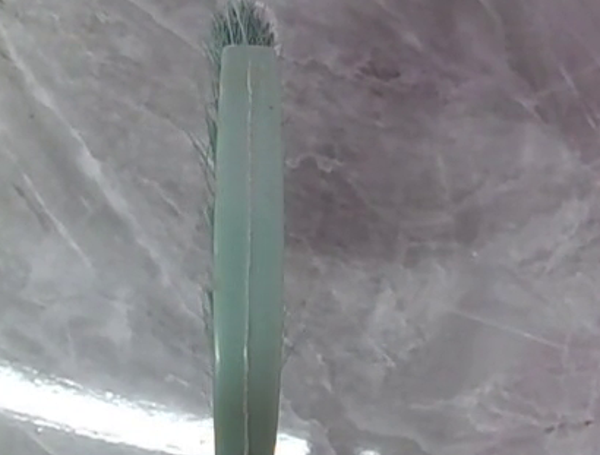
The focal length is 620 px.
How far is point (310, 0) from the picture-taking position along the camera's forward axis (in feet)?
0.847

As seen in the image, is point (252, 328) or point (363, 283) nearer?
point (252, 328)

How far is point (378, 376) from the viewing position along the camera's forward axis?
0.271 meters

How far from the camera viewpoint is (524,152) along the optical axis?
0.264 metres

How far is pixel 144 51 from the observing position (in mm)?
259

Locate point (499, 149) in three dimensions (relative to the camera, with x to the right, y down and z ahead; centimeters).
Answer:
(8.9, -3.5, 26.4)

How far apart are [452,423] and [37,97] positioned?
9.62 inches

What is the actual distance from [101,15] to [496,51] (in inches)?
7.02

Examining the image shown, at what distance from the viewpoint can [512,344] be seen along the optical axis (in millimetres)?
271

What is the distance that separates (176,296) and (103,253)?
0.038 meters

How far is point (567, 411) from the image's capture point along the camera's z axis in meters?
0.274

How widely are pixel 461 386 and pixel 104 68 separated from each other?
217 millimetres

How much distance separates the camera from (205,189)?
26.4 centimetres

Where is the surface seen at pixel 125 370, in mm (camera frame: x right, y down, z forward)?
(-79, 66, 270)

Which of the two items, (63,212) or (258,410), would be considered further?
(63,212)

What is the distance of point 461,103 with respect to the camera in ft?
0.860

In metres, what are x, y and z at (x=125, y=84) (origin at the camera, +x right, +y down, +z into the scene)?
(-0.076, -0.064, 0.260)

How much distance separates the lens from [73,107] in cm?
26.0

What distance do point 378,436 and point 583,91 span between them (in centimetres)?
18.7

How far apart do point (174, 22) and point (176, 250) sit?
0.101 meters

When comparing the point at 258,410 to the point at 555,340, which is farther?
the point at 555,340
